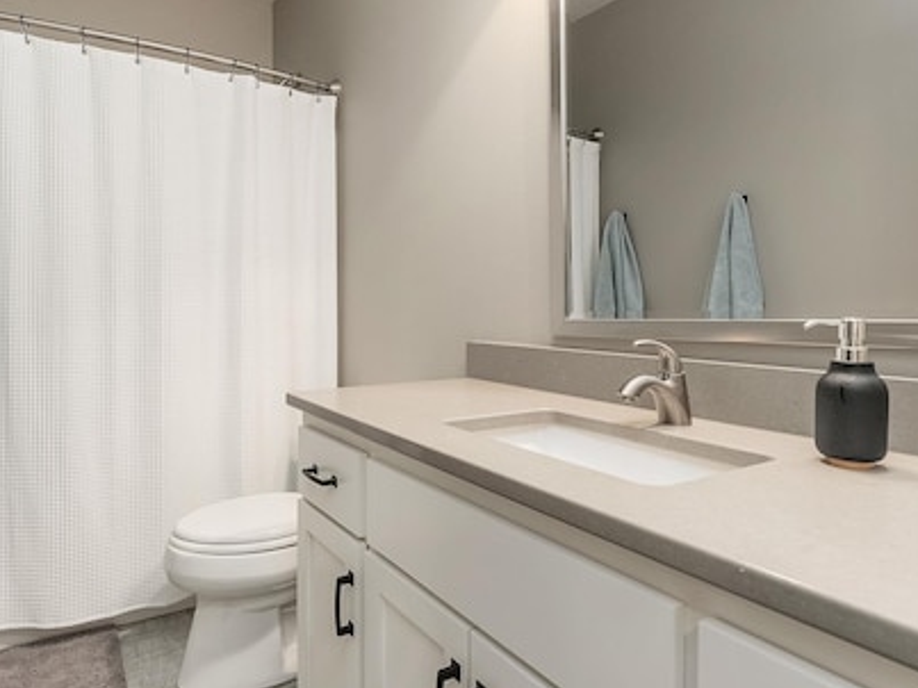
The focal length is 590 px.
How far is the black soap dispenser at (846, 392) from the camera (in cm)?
71.1
